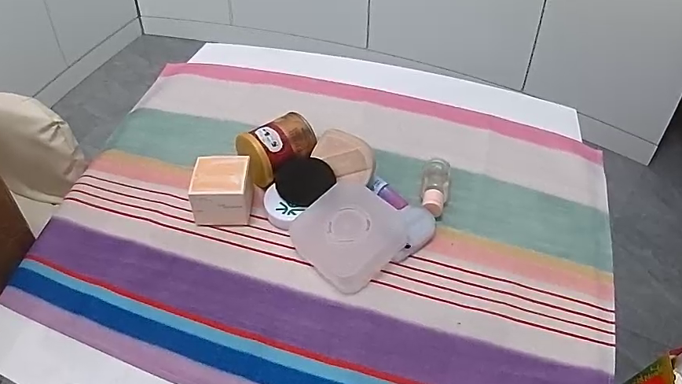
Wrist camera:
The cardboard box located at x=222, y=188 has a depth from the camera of 42.0 cm.
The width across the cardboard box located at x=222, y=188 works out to 5.8 cm.
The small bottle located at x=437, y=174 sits 45.2 cm from the camera.
